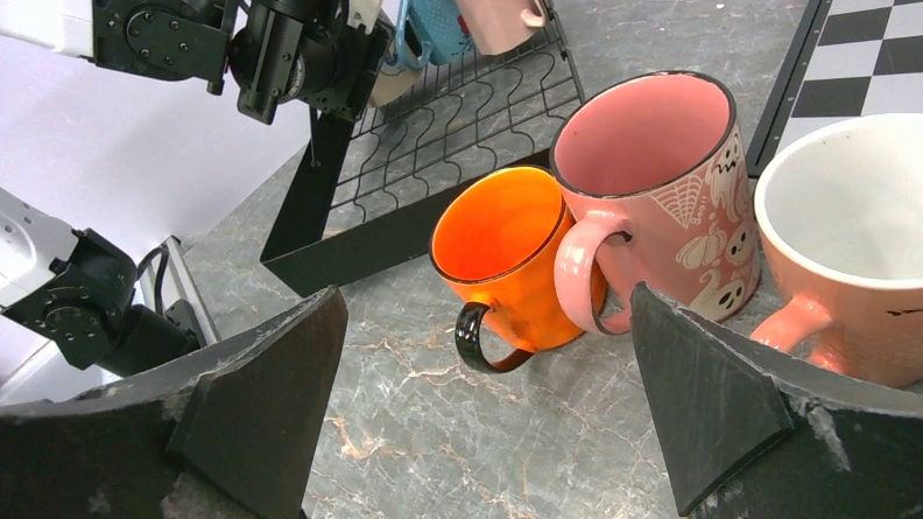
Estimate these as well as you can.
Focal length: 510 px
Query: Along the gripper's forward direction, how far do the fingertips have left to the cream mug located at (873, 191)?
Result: 7.0 cm in the pointing direction.
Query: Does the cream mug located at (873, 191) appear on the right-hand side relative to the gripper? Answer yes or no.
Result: Yes.
